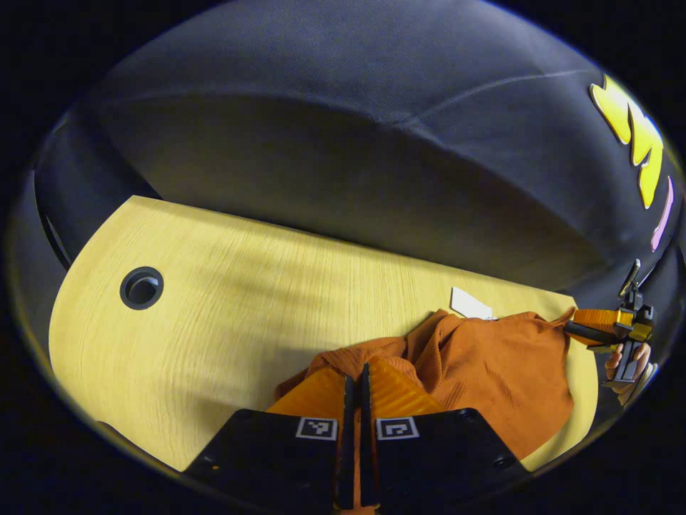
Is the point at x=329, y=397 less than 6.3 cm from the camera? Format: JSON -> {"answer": false}
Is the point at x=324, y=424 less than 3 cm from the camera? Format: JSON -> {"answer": false}
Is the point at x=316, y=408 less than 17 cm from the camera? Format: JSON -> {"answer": true}
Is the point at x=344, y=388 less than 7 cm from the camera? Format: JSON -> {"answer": false}
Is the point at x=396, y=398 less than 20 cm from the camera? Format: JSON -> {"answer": true}
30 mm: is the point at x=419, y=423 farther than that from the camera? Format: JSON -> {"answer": true}
